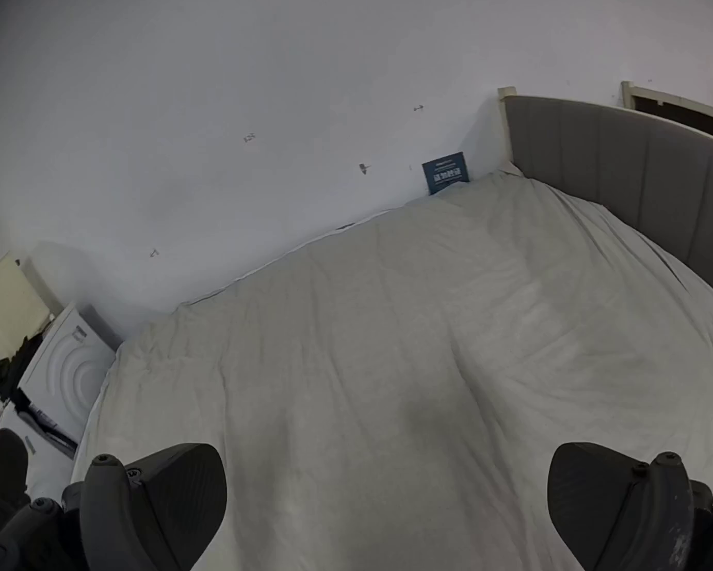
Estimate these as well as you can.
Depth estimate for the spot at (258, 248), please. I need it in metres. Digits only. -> 1.19
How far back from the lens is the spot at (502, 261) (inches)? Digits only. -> 24
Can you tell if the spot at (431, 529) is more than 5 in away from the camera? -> Yes
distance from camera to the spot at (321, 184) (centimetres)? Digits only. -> 108
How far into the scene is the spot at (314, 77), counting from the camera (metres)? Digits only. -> 0.87
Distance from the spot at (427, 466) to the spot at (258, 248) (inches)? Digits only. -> 42
